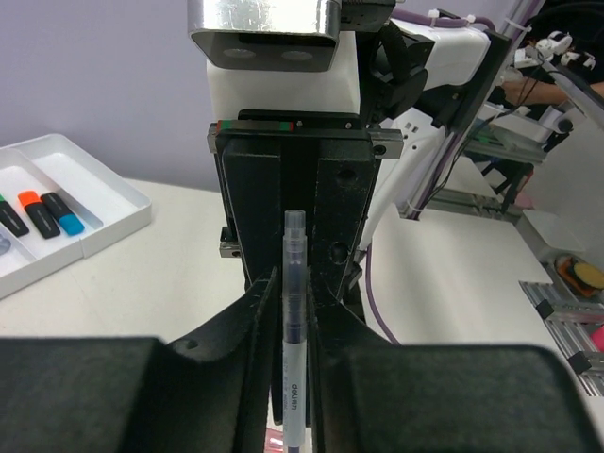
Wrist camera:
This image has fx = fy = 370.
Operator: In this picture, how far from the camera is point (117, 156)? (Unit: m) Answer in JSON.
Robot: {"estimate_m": 0.736}
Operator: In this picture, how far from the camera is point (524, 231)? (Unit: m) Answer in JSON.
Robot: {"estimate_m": 2.488}
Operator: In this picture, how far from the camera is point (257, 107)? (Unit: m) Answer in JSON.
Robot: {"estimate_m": 0.144}
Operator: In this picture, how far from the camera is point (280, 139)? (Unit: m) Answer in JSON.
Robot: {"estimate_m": 0.139}
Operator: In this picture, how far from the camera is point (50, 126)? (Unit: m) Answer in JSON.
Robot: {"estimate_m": 0.686}
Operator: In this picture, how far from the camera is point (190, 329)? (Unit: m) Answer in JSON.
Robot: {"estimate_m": 0.516}
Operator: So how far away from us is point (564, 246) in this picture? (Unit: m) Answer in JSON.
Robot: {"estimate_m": 2.319}
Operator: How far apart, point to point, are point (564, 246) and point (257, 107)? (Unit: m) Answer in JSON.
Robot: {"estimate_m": 2.739}
